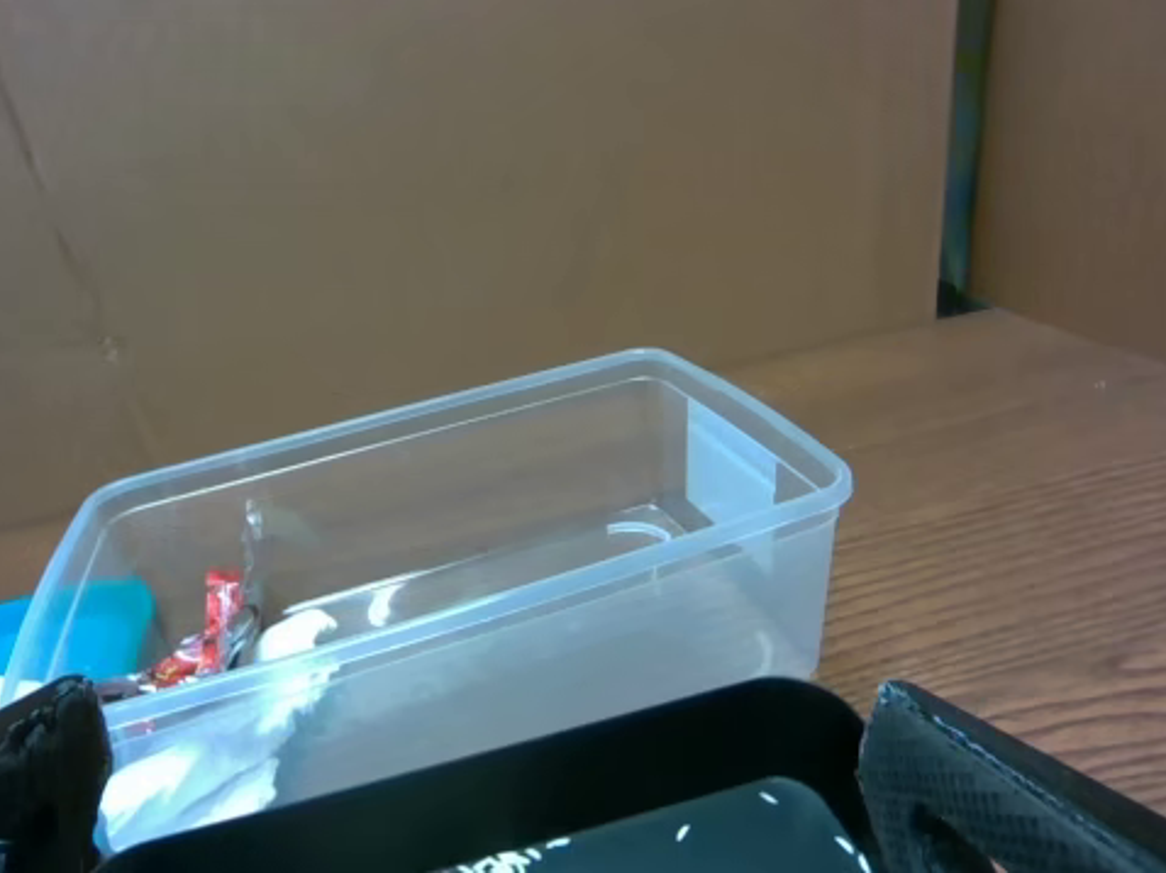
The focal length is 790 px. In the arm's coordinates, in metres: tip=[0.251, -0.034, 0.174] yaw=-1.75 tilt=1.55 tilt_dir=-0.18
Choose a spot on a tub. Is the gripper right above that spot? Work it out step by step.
Tub: pixel (440, 530)
Going straight down, the gripper lands: below the image
Offset right in the image ~ -0.053 m
Offset up in the image ~ 0.316 m
Image right, in the arm's axes = (cos(yaw), sin(yaw)) = (cos(-1.75), sin(-1.75)) = (-0.178, -0.984)
Image up, in the arm's axes = (-sin(yaw), cos(yaw)) = (0.984, -0.178)
Move = offset right * image right + offset up * image up = -0.053 * (-0.178, -0.984) + 0.316 * (0.984, -0.178) = (0.320, -0.004) m
Target = tip + move = (0.251, -0.034) + (0.320, -0.004) = (0.571, -0.038) m
Distance to move = sqrt(0.320**2 + (-0.004)**2) = 0.320 m
Lined up (within 0.02 m)? 0.320 >= 0.02, so no
